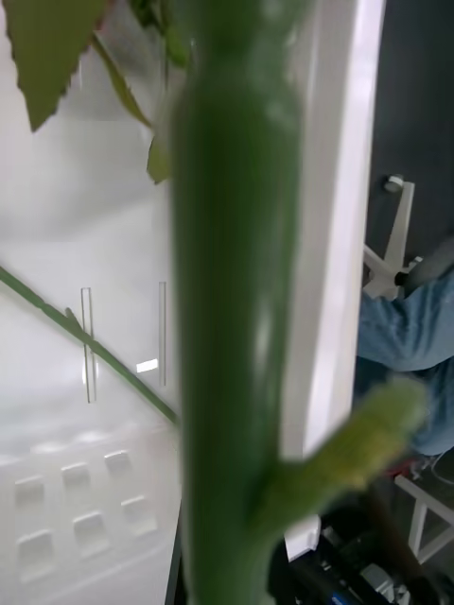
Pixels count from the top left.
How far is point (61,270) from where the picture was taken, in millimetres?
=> 198 millimetres
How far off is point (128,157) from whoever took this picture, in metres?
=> 0.200 metres
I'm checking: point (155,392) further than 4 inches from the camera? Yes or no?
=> yes
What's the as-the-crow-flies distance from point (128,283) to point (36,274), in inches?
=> 1.9 inches
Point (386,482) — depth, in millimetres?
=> 1970 millimetres
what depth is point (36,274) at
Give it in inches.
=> 7.6 inches
